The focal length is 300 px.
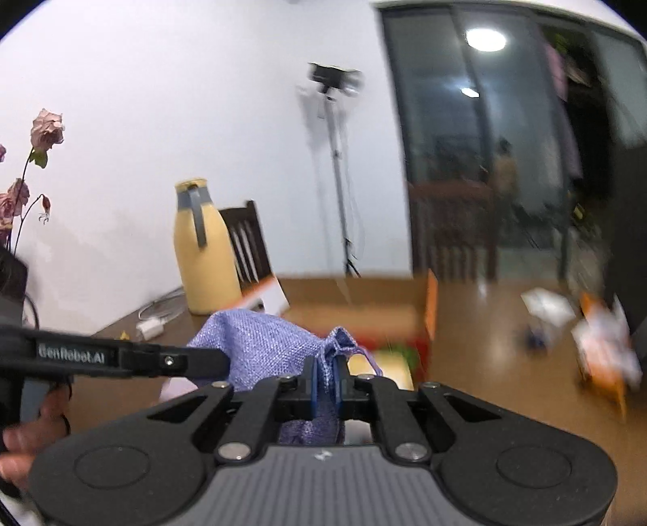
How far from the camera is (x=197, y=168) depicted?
1.010 m

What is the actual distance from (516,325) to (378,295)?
0.265 metres

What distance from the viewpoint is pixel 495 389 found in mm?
309

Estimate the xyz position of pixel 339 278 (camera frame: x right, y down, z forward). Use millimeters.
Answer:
(29, -26, 594)

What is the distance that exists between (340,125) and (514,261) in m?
1.556

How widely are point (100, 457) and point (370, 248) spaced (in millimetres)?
2084

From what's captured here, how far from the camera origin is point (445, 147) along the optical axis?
1.746m

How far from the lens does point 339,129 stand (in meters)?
1.798

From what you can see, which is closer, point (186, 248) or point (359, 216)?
point (186, 248)

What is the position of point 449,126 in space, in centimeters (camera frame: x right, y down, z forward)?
(83.7, -111.4, 167.7)

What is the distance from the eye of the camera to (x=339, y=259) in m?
2.163

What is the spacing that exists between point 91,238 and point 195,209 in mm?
378

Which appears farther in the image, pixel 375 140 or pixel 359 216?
pixel 359 216

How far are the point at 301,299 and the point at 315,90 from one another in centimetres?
179.0

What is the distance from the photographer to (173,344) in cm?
53.9

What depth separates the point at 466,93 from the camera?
60.23 inches

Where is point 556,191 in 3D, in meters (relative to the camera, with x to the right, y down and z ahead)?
(1.592, -0.695, 1.529)

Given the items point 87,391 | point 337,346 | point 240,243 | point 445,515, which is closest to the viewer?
point 445,515

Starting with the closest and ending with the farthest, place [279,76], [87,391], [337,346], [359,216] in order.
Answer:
[337,346], [87,391], [279,76], [359,216]

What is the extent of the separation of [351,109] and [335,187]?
0.570 meters

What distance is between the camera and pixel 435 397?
0.081 m

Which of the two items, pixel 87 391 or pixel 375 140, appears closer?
pixel 87 391

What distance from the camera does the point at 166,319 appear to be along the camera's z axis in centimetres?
67.3
